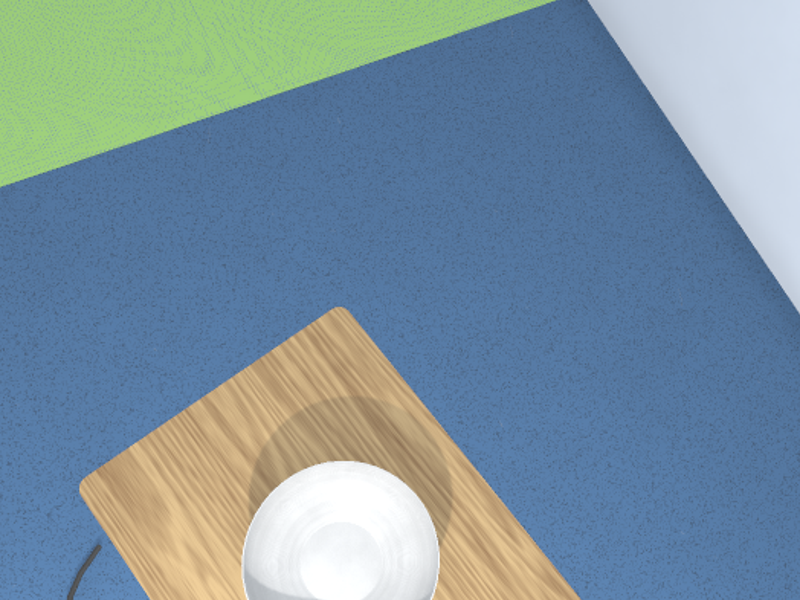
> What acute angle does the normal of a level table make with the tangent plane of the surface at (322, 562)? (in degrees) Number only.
90
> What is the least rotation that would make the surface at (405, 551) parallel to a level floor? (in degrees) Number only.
29
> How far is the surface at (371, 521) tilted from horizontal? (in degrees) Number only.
23
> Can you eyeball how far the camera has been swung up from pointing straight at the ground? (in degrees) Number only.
23
